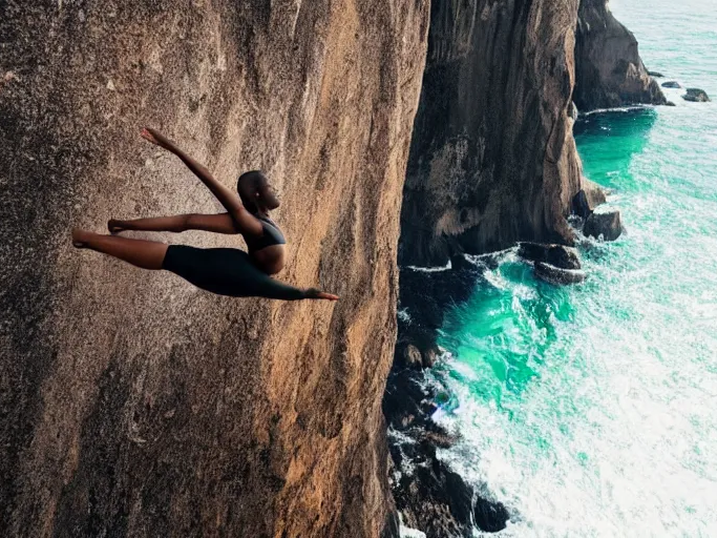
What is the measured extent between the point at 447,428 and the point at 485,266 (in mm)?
14249

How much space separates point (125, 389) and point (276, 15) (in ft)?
18.8

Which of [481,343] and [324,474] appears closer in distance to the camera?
[324,474]

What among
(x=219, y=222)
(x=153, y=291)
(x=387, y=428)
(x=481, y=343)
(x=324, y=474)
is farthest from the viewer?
(x=481, y=343)

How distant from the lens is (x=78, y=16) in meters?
6.82

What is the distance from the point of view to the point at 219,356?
9.71 m

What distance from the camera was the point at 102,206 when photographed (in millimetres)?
7365

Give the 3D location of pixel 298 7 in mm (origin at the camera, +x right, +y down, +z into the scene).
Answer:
(-934, -4076, 10201)

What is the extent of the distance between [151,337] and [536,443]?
22125mm

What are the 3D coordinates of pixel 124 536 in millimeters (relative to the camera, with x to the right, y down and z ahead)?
(-3028, 3458, 8480)

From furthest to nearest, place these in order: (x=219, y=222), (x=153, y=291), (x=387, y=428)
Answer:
(x=387, y=428) > (x=153, y=291) > (x=219, y=222)

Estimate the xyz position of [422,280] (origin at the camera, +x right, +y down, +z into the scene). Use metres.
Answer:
(3.75, 0.65, 38.11)

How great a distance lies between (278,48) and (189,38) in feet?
6.45

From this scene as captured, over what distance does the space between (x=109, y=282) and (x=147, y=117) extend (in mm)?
2019

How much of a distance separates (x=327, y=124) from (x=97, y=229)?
594cm

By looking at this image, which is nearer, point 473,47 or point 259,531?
point 259,531

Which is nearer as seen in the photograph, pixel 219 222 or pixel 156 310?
pixel 219 222

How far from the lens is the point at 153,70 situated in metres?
7.80

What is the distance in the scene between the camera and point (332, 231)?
13.3 metres

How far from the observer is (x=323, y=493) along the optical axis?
45.3 feet

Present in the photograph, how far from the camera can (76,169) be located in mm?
7050

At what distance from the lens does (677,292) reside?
37.7 meters

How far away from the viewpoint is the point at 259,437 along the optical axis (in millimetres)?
10906
